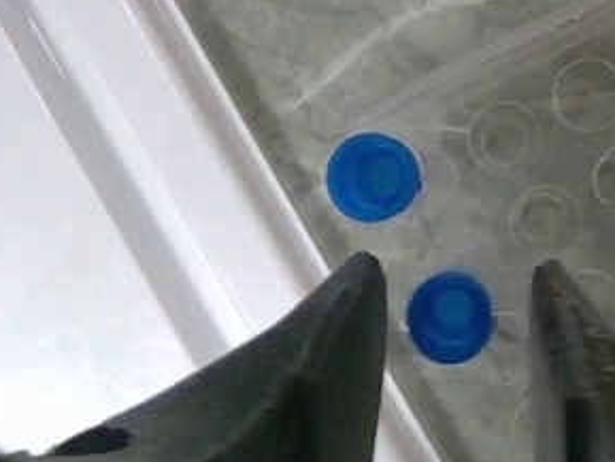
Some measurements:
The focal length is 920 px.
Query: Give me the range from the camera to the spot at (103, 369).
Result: Around 0.218 m
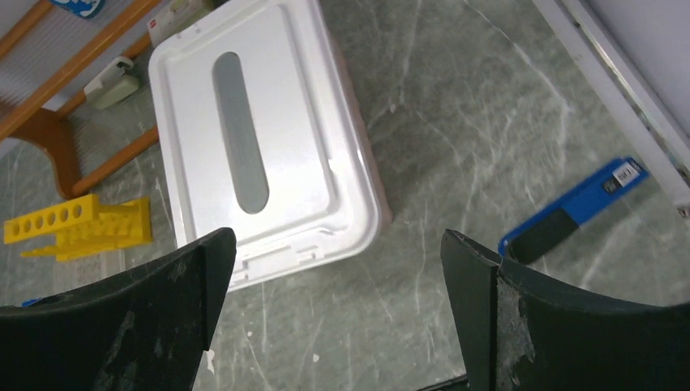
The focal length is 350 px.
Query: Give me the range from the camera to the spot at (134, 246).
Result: Around 0.599 m
